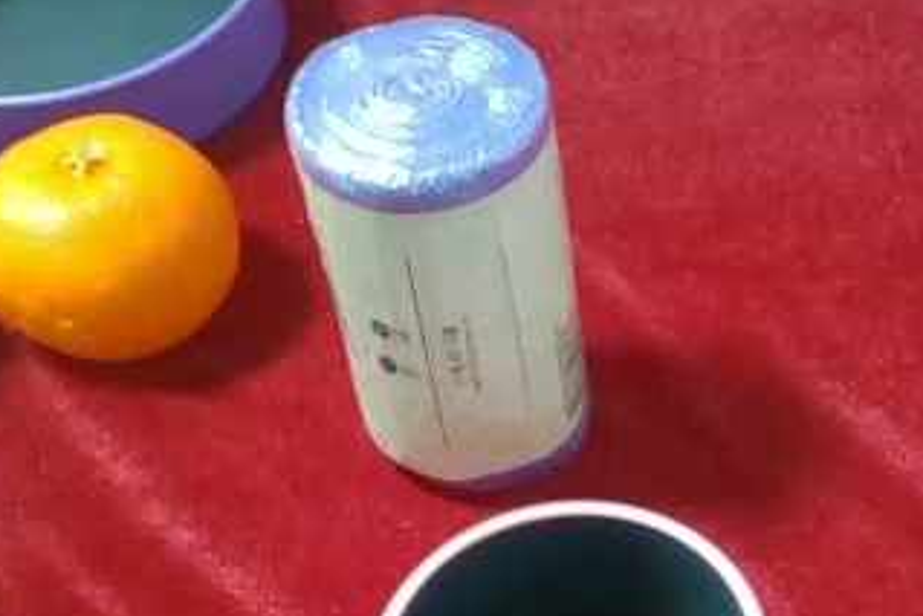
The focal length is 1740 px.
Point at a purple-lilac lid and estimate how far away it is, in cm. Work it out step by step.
Position in the image: (418, 117)
Edges: (291, 147), (544, 84)
Size in pixels = sqrt((544 - 291)^2 + (147 - 84)^2) = 261 px
Actual size: about 6.0 cm
Depth = focal length * actual size / size in pixels = 1740 * 6.0 / 261 = 40.0 cm
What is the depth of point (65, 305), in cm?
48.7
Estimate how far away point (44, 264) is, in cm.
48.3
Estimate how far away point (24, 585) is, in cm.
46.6
